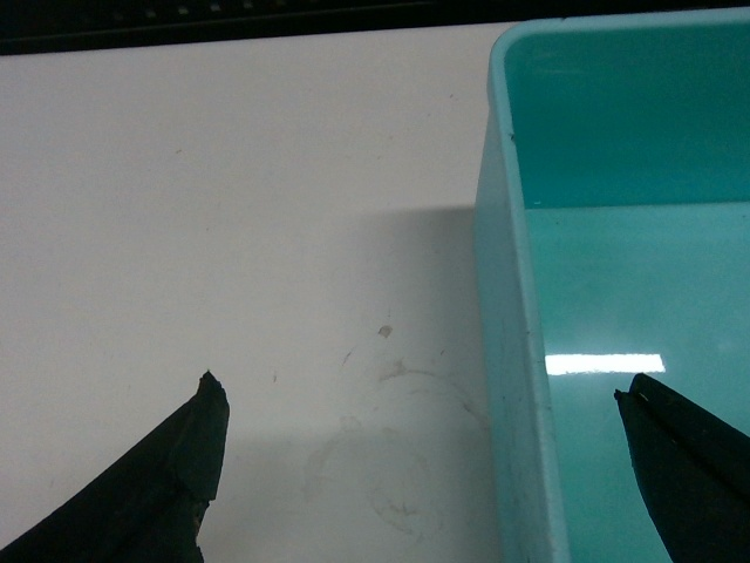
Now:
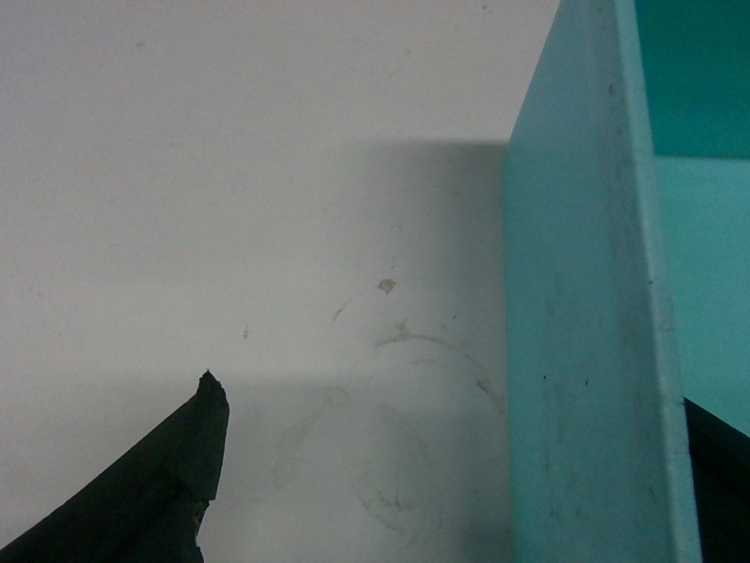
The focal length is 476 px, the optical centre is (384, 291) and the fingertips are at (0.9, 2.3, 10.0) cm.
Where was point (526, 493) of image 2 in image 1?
[504, 491]
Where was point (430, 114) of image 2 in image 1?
[412, 187]
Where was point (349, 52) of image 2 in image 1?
[344, 141]
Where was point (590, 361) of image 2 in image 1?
[518, 385]
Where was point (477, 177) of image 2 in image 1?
[453, 236]
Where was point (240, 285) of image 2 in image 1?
[268, 339]
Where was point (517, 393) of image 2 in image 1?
[493, 412]
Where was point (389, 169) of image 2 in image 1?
[382, 235]
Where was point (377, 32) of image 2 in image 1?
[366, 123]
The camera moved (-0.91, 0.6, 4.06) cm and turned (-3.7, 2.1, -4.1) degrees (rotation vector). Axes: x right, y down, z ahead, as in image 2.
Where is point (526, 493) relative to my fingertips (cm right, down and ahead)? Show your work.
Match in image 1: (504, 491)
Lens distortion: small
Without the rotation = (504, 491) rotated by (3.7, -2.1, 4.1) degrees = (470, 461)
Parallax in x = 470 - 526 = -56 px
Pixels from centre = 470 - 384 = 86 px
Depth = (focal length · move right - pixels from centre · move ahead) / parallax = (476 · (-0.91) - 86 · 4.06) / (-56) = (-433.16 - 349.16) / (-56) = -782.32 / (-56) = 14.0 cm
Right of the camera = (x - centre x) · depth / focal length = (526 - 384) · 14.0 / 476 = 4.2 cm
Down from the camera = (y - centre y) · depth / focal length = (493 - 291) · 14.0 / 476 = 5.9 cm
From the fingertips = (right, down, depth) - fingertips = (4.2, 5.9, 14.0) - (0.9, 2.3, 10.0) = (3.3, 3.6, 4.0) cm
Would the fingertips close on that exact spot? no
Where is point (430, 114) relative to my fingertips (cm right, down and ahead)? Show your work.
Match in image 1: (412, 187)
Lens distortion: small
Without the rotation = (412, 187) rotated by (3.7, -2.1, 4.1) degrees = (403, 156)
Parallax in y = 156 - 114 = 42 px
Pixels from centre = 156 - 291 = -135 px
Depth = (focal length · move down - pixels from centre · move ahead) / parallax = (476 · 0.6 - (-135) · 4.06) / 42 = (285.6 - (-548.1)) / 42 = 833.7 / 42 = 19.9 cm
Right of the camera = (x - centre x) · depth / focal length = (430 - 384) · 19.9 / 476 = 1.9 cm
Down from the camera = (y - centre y) · depth / focal length = (114 - 291) · 19.9 / 476 = -7.4 cm
From the fingertips = (right, down, depth) - fingertips = (1.9, -7.4, 19.9) - (0.9, 2.3, 10.0) = (1.0, -9.7, 9.9) cm
Would the fingertips close on that exact spot? no
